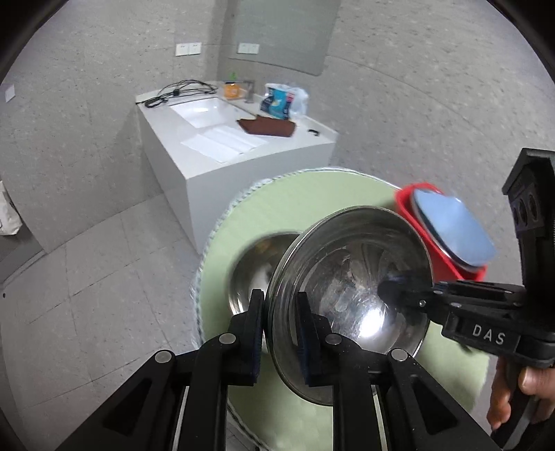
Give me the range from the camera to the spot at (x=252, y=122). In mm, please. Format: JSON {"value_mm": 759}
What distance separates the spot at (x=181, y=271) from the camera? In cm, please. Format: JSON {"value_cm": 122.9}
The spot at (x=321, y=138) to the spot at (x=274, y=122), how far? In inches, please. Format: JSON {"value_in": 8.2}
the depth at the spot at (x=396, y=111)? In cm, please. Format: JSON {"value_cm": 52.7}
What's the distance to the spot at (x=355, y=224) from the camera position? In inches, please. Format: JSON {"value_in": 5.3}
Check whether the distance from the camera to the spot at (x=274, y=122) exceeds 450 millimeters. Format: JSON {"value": true}
